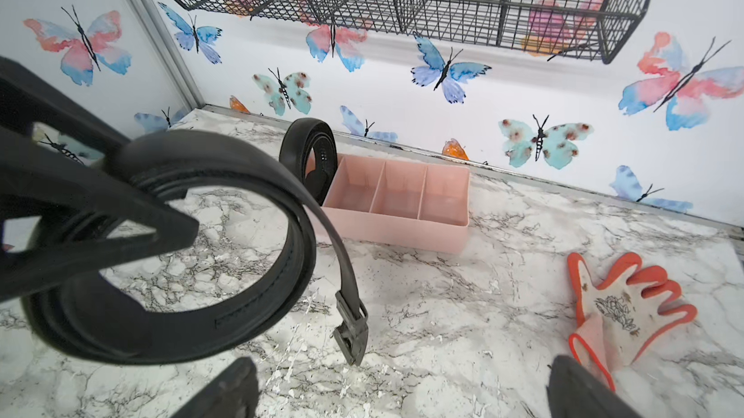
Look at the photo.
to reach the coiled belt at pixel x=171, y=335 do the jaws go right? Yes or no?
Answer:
no
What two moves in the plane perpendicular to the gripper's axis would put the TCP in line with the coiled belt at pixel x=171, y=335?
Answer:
5.5 inches left and 2.5 inches down
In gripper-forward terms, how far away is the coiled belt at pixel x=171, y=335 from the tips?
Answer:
2.7 inches
